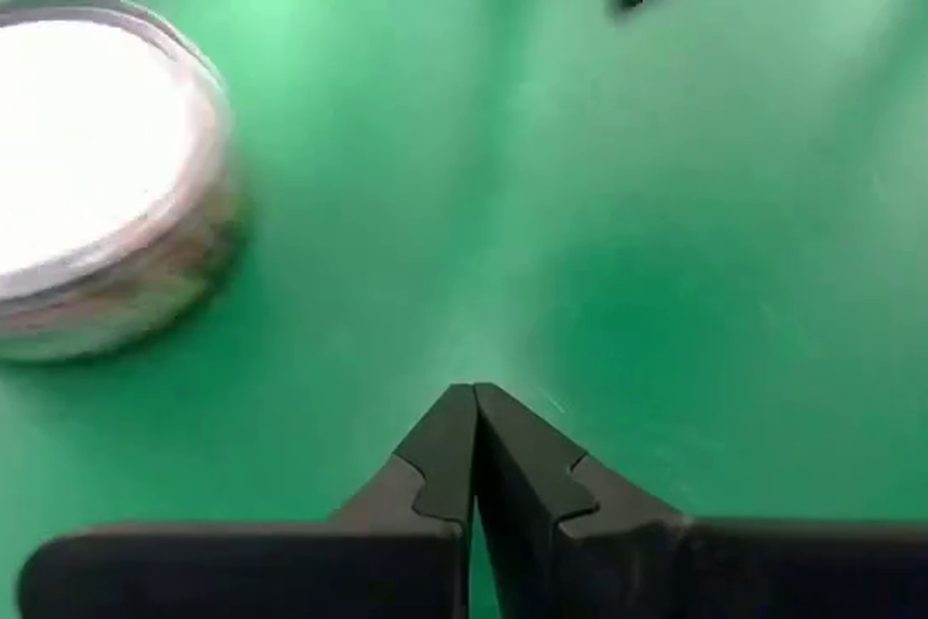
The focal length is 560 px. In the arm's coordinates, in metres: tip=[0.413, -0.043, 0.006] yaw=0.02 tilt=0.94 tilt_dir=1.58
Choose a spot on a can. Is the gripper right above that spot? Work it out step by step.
Can: at (57, 208)
Spot straight below the gripper: (472, 435)
Offset right in the image ~ -0.083 m
Offset up in the image ~ 0.033 m
Image right, in the arm's axes = (cos(yaw), sin(yaw)) = (cos(0.02), sin(0.02)) = (1.000, 0.020)
Image up, in the arm's axes = (-sin(yaw), cos(yaw)) = (-0.020, 1.000)
Move = offset right * image right + offset up * image up = -0.083 * (1.000, 0.020) + 0.033 * (-0.020, 1.000) = (-0.084, 0.031) m
New position = tip + move = (0.413, -0.043) + (-0.084, 0.031) = (0.329, -0.012) m
Distance to move = sqrt((-0.084)**2 + 0.031**2) = 0.090 m
Lined up (within 0.02 m)? 0.090 >= 0.02, so no
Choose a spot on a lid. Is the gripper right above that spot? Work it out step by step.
Lid: at (47, 122)
Spot straight below the gripper: (472, 435)
Offset right in the image ~ -0.093 m
Offset up in the image ~ 0.057 m
Image right, in the arm's axes = (cos(yaw), sin(yaw)) = (cos(0.02), sin(0.02)) = (1.000, 0.020)
Image up, in the arm's axes = (-sin(yaw), cos(yaw)) = (-0.020, 1.000)
Move = offset right * image right + offset up * image up = -0.093 * (1.000, 0.020) + 0.057 * (-0.020, 1.000) = (-0.094, 0.055) m
New position = tip + move = (0.413, -0.043) + (-0.094, 0.055) = (0.319, 0.012) m
Distance to move = sqrt((-0.094)**2 + 0.055**2) = 0.109 m
Lined up (within 0.02 m)? 0.109 >= 0.02, so no
